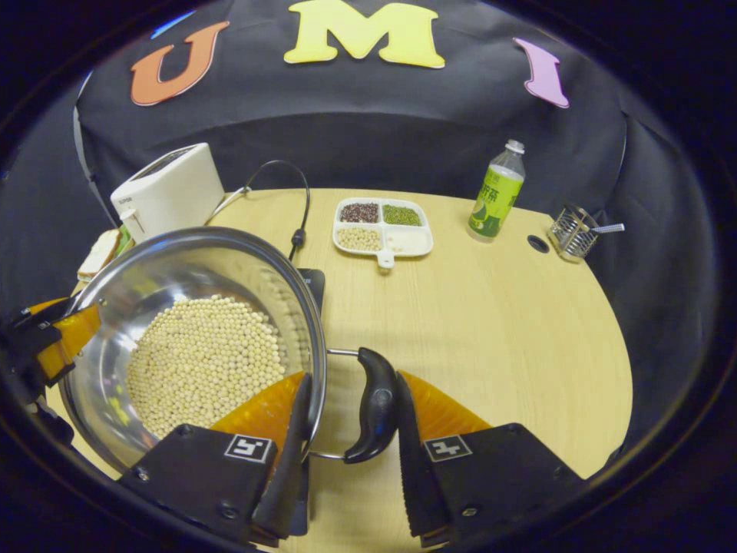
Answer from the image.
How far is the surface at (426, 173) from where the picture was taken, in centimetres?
56.1 centimetres
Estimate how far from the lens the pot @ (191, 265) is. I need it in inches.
7.7 inches
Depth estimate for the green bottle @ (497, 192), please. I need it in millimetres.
334 millimetres
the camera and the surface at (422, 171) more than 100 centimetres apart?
no
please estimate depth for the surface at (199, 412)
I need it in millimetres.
140 millimetres
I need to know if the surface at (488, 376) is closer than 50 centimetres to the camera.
yes
